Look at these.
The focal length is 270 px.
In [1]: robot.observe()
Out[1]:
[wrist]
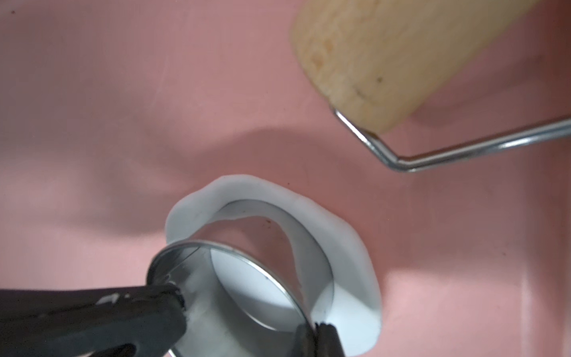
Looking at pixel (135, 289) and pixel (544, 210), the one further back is pixel (135, 289).
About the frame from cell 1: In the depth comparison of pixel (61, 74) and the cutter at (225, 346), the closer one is the cutter at (225, 346).
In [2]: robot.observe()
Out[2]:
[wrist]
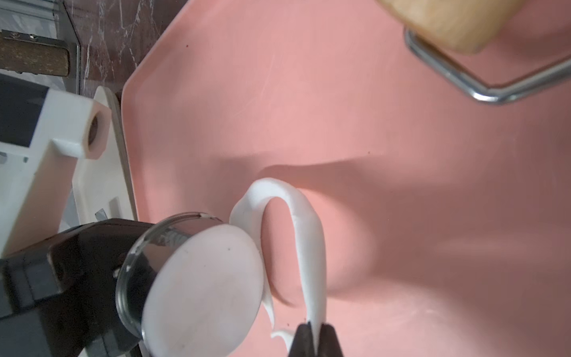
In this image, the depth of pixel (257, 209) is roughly 6.4 inches.
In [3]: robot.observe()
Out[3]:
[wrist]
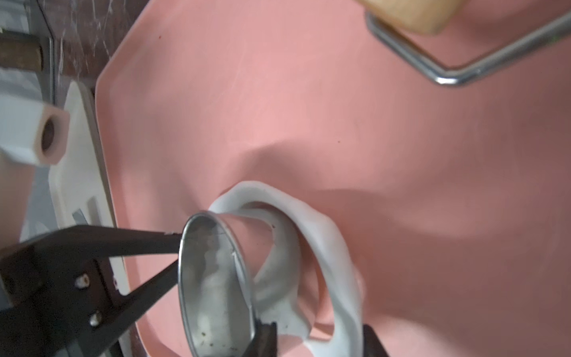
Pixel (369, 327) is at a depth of 3.4 inches.
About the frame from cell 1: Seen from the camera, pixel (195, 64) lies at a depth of 4.8 inches.
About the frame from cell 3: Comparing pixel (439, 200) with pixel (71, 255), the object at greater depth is pixel (71, 255).
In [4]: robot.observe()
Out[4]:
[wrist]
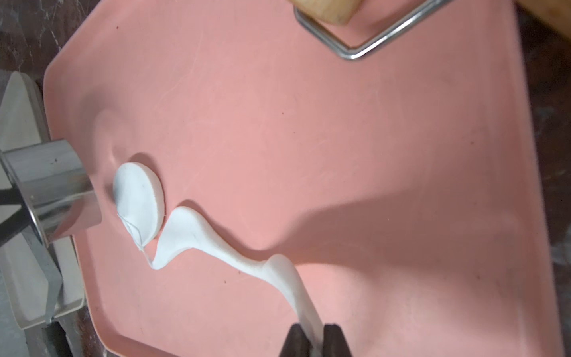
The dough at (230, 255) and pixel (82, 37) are 8.4 inches apart.
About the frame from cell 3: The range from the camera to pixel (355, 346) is 3.2 inches.
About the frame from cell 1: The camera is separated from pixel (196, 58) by 4.7 inches.
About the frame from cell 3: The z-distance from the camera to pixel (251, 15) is 5.4 inches.
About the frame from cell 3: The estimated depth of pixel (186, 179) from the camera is 8.2 inches.
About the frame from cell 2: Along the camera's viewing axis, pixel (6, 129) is 5.6 inches out.
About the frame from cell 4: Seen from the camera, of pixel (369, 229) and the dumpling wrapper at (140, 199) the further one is the dumpling wrapper at (140, 199).
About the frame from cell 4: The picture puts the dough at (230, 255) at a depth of 6.7 inches.
